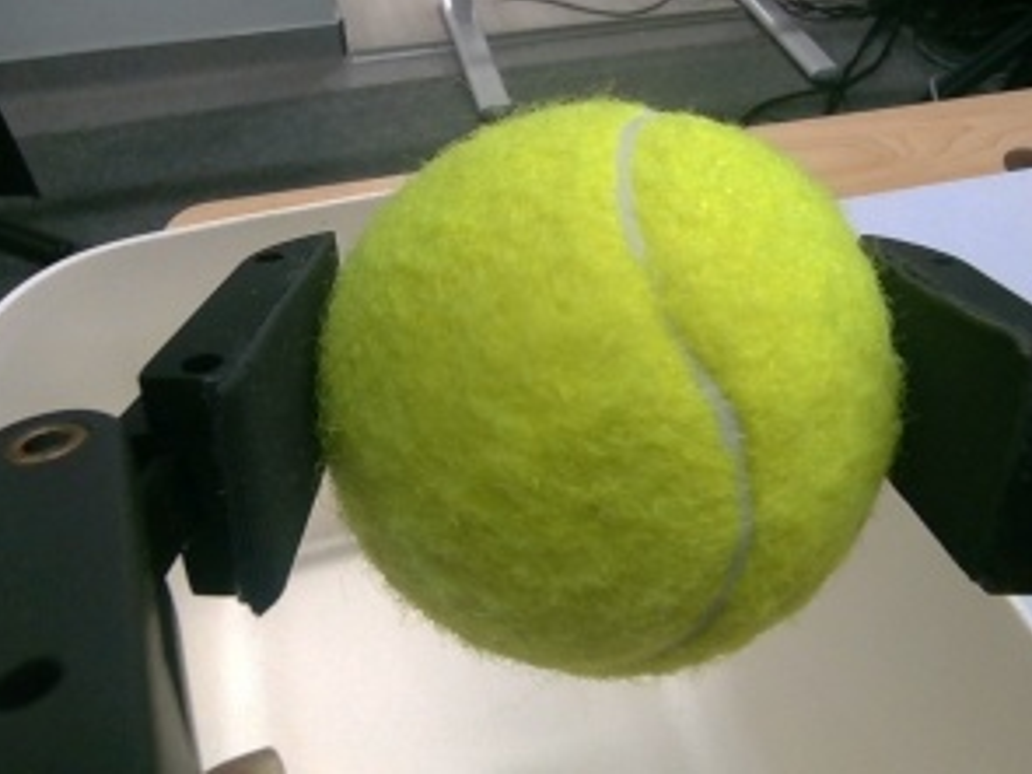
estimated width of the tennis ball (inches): 3
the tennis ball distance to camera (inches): 3
